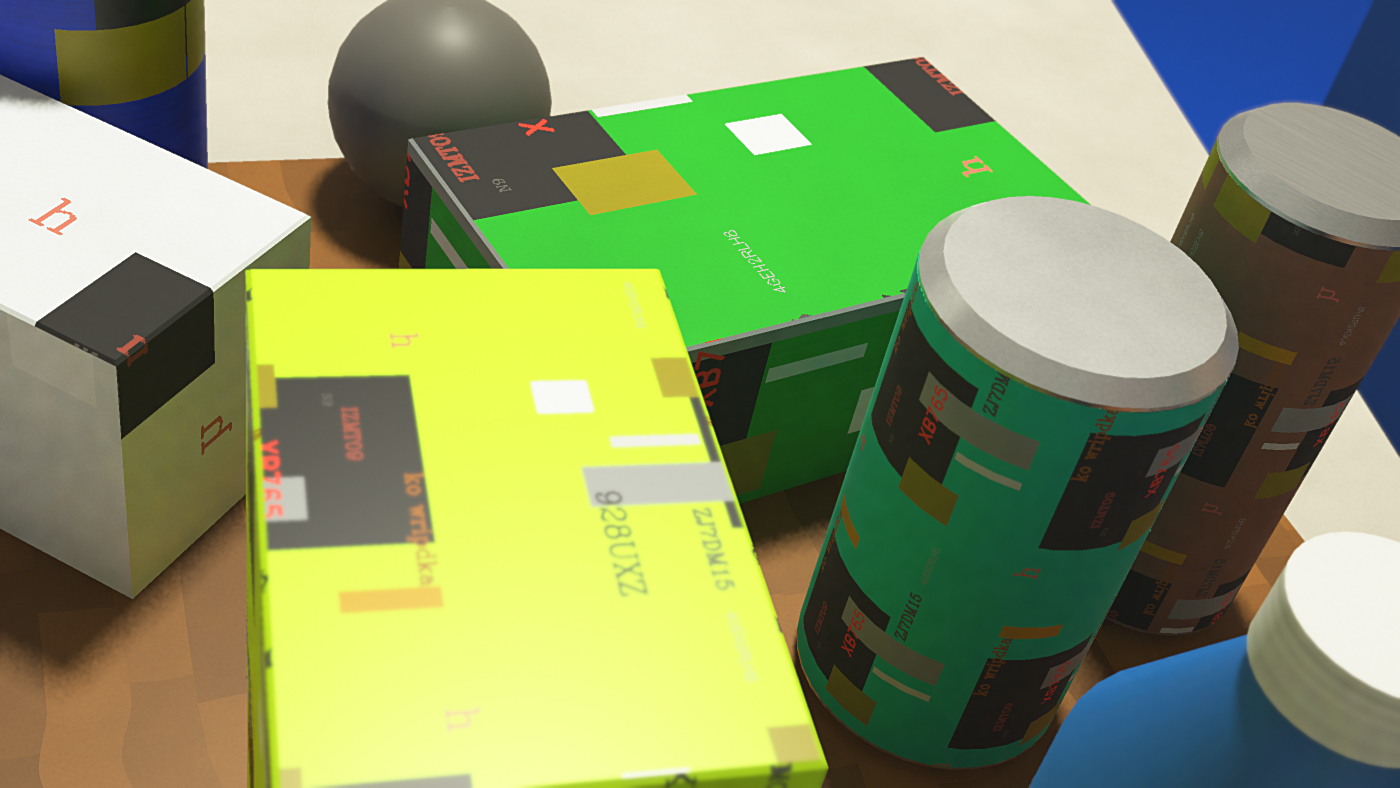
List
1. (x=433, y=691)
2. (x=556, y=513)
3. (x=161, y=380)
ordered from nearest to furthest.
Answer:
(x=433, y=691) < (x=556, y=513) < (x=161, y=380)

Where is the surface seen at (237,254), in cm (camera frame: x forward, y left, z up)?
(36.6, 10.3, 3.1)

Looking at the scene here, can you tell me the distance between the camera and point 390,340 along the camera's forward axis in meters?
0.236

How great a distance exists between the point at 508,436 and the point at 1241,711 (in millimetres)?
108

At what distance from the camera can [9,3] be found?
38.8 cm

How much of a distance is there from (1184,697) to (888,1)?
19.13 inches

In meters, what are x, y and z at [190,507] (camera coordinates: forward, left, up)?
(0.387, 0.120, -0.027)

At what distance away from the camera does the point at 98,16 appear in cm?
39.2

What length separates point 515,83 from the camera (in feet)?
1.562

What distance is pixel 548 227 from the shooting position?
0.410 meters

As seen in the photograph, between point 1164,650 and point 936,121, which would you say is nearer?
point 1164,650

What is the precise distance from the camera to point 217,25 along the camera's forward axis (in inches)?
22.55

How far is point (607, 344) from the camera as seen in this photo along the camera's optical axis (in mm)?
244

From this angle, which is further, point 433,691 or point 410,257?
point 410,257

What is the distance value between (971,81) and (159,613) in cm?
38.7

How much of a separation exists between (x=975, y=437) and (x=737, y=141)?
0.162 meters

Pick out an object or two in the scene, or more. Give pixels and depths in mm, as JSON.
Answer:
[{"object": "ball", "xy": [428, 82], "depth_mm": 465}]

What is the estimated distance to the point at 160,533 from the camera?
1.243 ft
